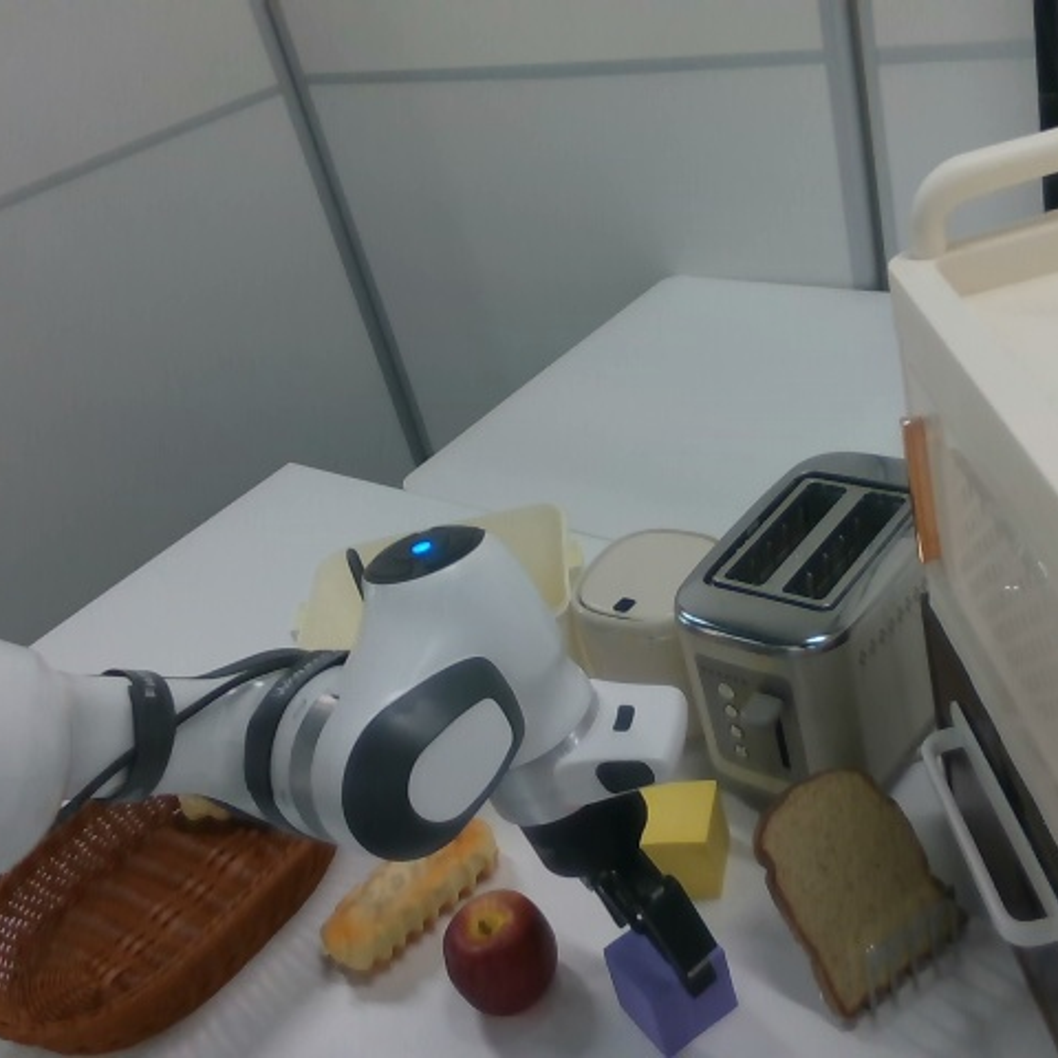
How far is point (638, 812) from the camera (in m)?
0.815
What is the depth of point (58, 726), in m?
0.543
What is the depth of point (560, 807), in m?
0.769
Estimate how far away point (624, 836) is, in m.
0.804
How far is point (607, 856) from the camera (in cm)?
80.1
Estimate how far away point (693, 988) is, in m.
0.847
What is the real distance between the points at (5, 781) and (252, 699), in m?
0.217
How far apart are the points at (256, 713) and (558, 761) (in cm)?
16.8
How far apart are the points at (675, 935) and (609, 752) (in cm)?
13.0
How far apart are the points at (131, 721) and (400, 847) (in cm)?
15.1
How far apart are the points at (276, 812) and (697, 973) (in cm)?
29.0
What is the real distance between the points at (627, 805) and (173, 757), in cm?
26.3
